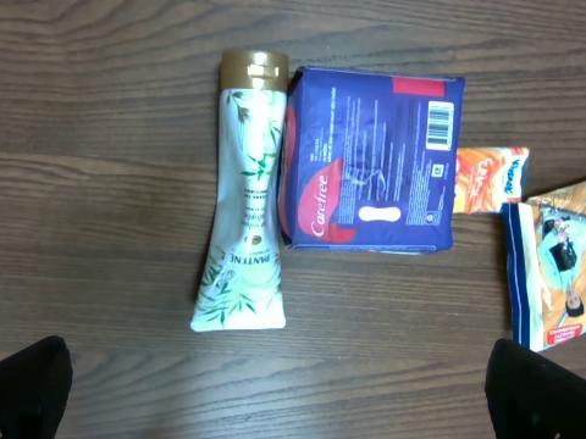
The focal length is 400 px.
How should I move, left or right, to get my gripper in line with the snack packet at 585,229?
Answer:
right
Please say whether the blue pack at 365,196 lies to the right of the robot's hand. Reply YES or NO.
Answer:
YES
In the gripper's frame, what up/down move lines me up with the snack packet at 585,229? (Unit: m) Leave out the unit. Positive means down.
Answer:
0.08
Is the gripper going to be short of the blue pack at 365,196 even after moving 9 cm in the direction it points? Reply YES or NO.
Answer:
YES
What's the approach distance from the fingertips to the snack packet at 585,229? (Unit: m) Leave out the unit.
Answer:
0.22
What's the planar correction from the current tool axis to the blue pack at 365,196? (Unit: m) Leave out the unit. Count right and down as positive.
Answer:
0.06, 0.03
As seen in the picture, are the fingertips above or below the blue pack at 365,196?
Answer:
below
